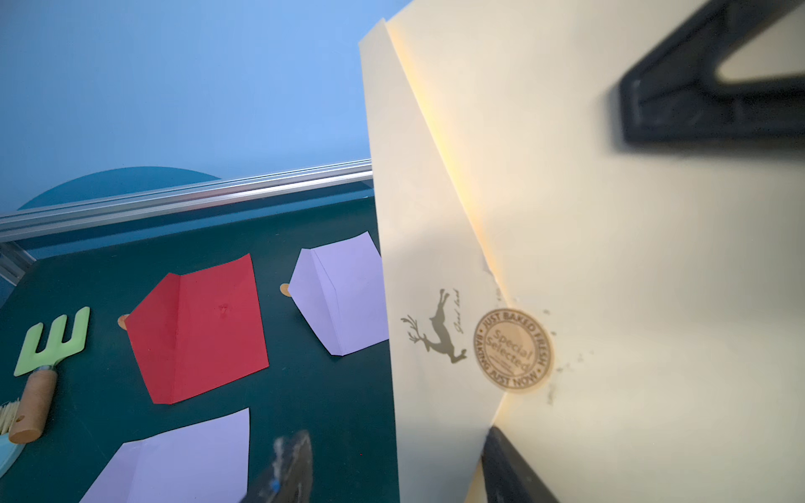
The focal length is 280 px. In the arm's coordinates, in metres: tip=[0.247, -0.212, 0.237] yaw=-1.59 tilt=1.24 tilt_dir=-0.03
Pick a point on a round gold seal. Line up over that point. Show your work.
Round gold seal: pixel (510, 341)
Spot straight below the gripper: (396, 442)
Offset right in the image ~ 0.034 m
Offset up in the image ~ 0.016 m
Image right, in the arm's axes = (cos(yaw), sin(yaw)) = (cos(-1.59), sin(-1.59)) = (-0.019, -1.000)
Image up, in the arm's axes = (-sin(yaw), cos(yaw)) = (1.000, -0.019)
Move = offset right * image right + offset up * image up = 0.034 * (-0.019, -1.000) + 0.016 * (1.000, -0.019) = (0.015, -0.034) m
Goal = tip + move = (0.247, -0.212) + (0.015, -0.034) = (0.262, -0.246) m
Distance to move = sqrt(0.015**2 + (-0.034)**2) = 0.037 m
Already lined up (within 0.02 m)? 0.037 >= 0.02, so no
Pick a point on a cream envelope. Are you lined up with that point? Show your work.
Cream envelope: pixel (644, 248)
Spot straight below the gripper: (396, 442)
Offset right in the image ~ 0.062 m
Offset up in the image ~ 0.023 m
Image right, in the arm's axes = (cos(yaw), sin(yaw)) = (cos(-1.59), sin(-1.59)) = (-0.019, -1.000)
Image up, in the arm's axes = (-sin(yaw), cos(yaw)) = (1.000, -0.019)
Move = offset right * image right + offset up * image up = 0.062 * (-0.019, -1.000) + 0.023 * (1.000, -0.019) = (0.022, -0.062) m
Goal = tip + move = (0.247, -0.212) + (0.022, -0.062) = (0.269, -0.274) m
Distance to move = sqrt(0.022**2 + (-0.062)**2) = 0.066 m
Lined up (within 0.02 m)? 0.066 >= 0.02, so no
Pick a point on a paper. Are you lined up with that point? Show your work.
Paper: pixel (197, 338)
Spot straight below the gripper: (396, 442)
Offset right in the image ~ -0.262 m
Offset up in the image ~ 0.177 m
Image right, in the arm's axes = (cos(yaw), sin(yaw)) = (cos(-1.59), sin(-1.59)) = (-0.019, -1.000)
Image up, in the arm's axes = (-sin(yaw), cos(yaw)) = (1.000, -0.019)
Move = offset right * image right + offset up * image up = -0.262 * (-0.019, -1.000) + 0.177 * (1.000, -0.019) = (0.182, 0.259) m
Goal = tip + move = (0.247, -0.212) + (0.182, 0.259) = (0.429, 0.047) m
Distance to move = sqrt(0.182**2 + 0.259**2) = 0.317 m
Lined up (within 0.02 m)? 0.317 >= 0.02, so no
